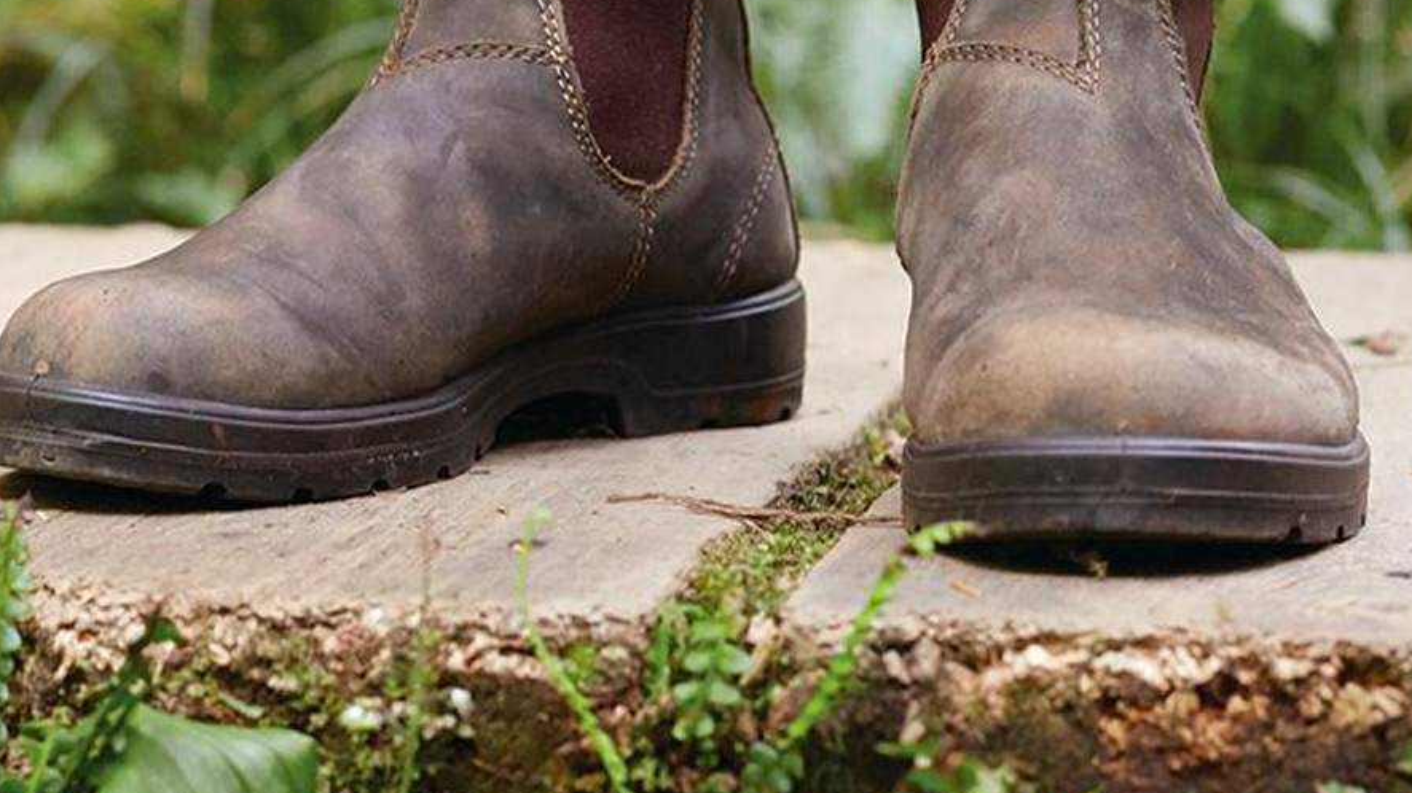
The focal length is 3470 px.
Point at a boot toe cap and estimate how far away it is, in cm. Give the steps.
Location: (1129, 382)
Edges: (912, 375), (1355, 390)
Size in the image = sqrt((1355 - 912)^2 + (390 - 375)^2) = 443 px
True size ≈ 9.7 cm
Distance from the camera = focal length * true size / size in the image = 3470 * 9.7 / 443 = 76.0 cm
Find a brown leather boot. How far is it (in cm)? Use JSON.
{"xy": [1097, 218], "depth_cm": 80.2}
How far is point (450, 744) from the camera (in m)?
0.74
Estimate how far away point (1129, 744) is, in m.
0.71
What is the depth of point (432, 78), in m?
0.89
